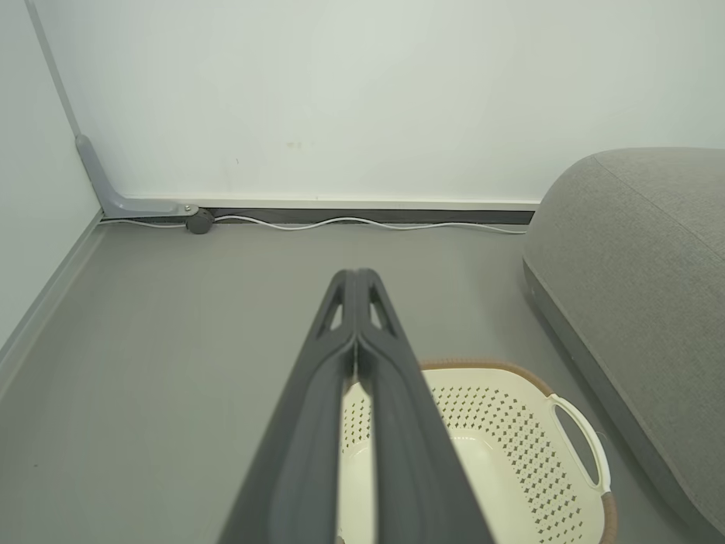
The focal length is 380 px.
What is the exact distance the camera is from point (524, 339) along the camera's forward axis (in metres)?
0.716

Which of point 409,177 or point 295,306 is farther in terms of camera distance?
point 409,177

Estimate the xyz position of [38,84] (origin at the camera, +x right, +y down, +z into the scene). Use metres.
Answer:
(-0.527, -0.304, 0.559)

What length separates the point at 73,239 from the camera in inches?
26.46

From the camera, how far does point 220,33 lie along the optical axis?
624 millimetres

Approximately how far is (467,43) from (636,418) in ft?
2.162

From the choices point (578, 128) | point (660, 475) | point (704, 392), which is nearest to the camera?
point (704, 392)

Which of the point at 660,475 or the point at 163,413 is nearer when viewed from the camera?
the point at 660,475

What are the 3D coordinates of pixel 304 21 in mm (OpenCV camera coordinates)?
(-100, -433, 630)

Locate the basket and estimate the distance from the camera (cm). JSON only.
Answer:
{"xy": [505, 427], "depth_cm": 53.6}

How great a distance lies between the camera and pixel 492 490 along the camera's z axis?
0.514 meters

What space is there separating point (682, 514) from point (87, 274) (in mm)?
1010

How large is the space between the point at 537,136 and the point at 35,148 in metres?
0.956

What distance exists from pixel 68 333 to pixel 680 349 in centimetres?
88.7

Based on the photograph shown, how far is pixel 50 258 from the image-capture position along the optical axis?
0.608 m

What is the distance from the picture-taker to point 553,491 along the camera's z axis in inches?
17.92

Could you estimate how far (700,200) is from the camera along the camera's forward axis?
1.562 feet

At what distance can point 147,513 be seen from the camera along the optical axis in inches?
17.86
